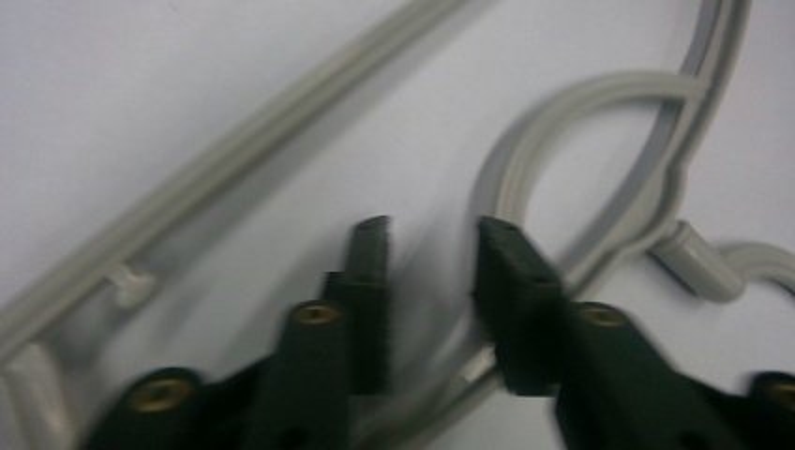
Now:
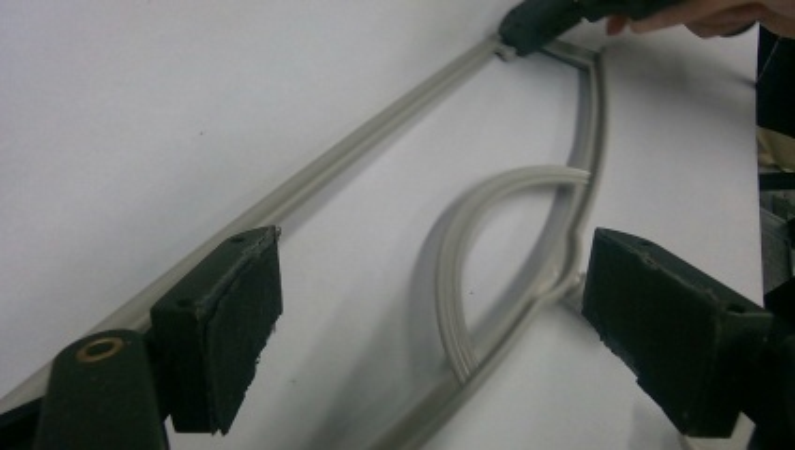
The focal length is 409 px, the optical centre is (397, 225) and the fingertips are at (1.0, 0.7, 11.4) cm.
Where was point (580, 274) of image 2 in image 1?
[677, 221]
